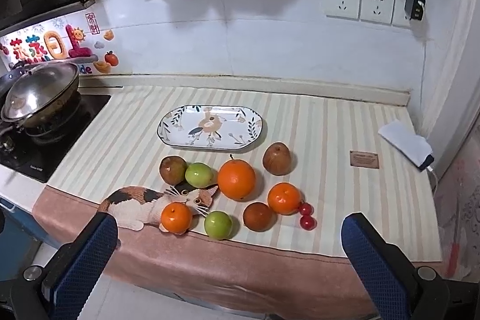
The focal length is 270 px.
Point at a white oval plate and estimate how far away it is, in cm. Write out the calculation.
Pixel: (199, 126)
Endpoints: (158, 126), (261, 129)
Apparent size = sqrt((261 - 158)^2 + (129 - 126)^2) = 103 px
Real size: about 27.7 cm
Depth = focal length * real size / apparent size = 270 * 27.7 / 103 = 72.6 cm
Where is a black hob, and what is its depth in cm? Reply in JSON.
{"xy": [16, 150], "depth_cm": 76.3}
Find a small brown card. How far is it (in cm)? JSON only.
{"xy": [358, 158], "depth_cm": 59.6}
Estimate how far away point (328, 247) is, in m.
0.458
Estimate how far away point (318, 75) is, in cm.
74.3
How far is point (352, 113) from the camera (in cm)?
70.7
